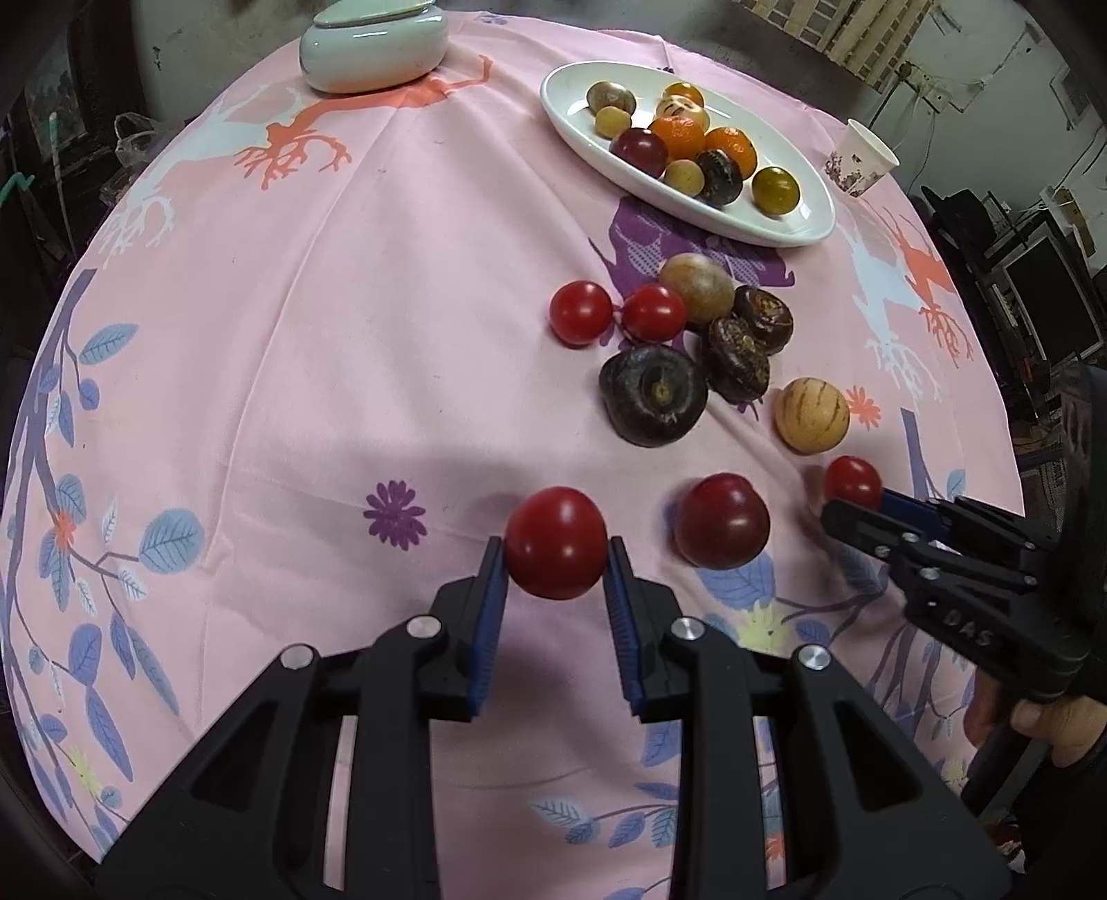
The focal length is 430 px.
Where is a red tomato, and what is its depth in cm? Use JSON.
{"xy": [555, 538], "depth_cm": 10.9}
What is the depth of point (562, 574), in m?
0.109
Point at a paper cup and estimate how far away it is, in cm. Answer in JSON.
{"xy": [863, 157], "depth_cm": 27.7}
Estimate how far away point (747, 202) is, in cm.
27.0
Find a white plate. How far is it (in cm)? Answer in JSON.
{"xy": [809, 223], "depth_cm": 26.6}
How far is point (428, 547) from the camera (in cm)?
15.6
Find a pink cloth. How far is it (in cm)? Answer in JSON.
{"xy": [302, 382], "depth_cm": 16.4}
